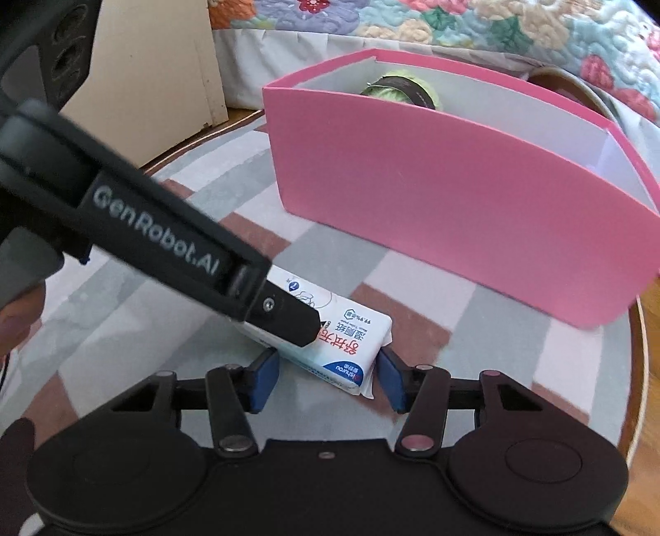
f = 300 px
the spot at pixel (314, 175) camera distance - 7.9 inches
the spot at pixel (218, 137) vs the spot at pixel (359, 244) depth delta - 5.4 inches
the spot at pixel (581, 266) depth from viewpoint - 5.3 inches
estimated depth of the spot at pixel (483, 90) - 9.5 inches
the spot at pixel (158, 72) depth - 10.8 inches
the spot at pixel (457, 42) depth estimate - 10.8 inches
